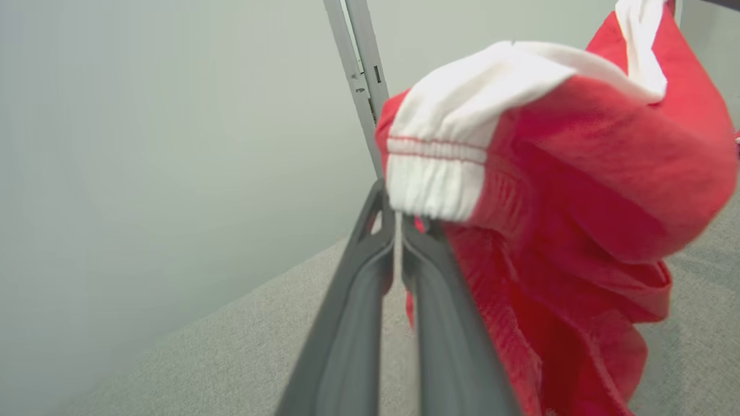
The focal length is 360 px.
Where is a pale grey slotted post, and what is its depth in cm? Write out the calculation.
Pixel: (367, 80)
Edges: (337, 48), (374, 37)
Size in the image = √((374 − 337)² + (48 − 37)²) = 39 px
Real size ≈ 7.6 cm
Distance = focal length × real size / size in the image = 360 × 7.6 / 39 = 70.2 cm
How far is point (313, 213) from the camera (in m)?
0.76
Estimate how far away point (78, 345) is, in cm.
61.8
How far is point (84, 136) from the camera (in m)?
0.52
